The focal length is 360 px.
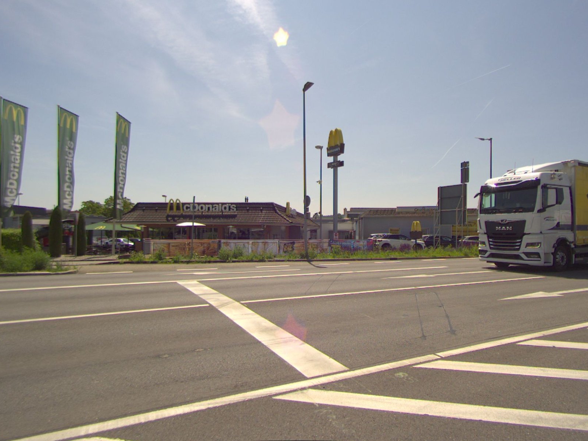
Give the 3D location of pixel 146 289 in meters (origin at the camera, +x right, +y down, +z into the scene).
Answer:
(-3.66, 1.64, 9.04)

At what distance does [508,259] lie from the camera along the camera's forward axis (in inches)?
525

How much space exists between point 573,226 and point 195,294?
45.4 feet

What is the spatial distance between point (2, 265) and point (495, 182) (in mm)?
17712

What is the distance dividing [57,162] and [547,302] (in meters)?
26.1

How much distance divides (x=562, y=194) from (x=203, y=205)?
26.0m

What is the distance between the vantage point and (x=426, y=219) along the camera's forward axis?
40.0 m

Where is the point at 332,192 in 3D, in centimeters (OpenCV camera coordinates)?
(478, -338, 4481)

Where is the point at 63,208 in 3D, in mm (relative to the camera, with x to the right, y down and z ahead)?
(-14646, -721, 23202)

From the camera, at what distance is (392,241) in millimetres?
30894

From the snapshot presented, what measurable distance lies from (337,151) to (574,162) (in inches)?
1233

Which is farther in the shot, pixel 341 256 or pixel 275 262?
pixel 341 256

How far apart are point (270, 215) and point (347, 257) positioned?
13.0 m

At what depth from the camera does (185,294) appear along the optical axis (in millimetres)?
8211

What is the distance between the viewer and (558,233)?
12902 millimetres

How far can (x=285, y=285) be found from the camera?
9575mm

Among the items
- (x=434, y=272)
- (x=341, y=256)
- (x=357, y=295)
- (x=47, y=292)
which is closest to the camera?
(x=357, y=295)

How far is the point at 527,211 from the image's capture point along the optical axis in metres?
12.8

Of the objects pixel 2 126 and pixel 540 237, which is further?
pixel 2 126

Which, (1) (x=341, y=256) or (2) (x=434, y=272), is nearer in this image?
(2) (x=434, y=272)

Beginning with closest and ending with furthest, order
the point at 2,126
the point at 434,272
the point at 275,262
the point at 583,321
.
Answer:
1. the point at 583,321
2. the point at 434,272
3. the point at 275,262
4. the point at 2,126

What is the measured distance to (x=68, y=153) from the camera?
23682 mm

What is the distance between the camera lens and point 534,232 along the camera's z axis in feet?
41.3
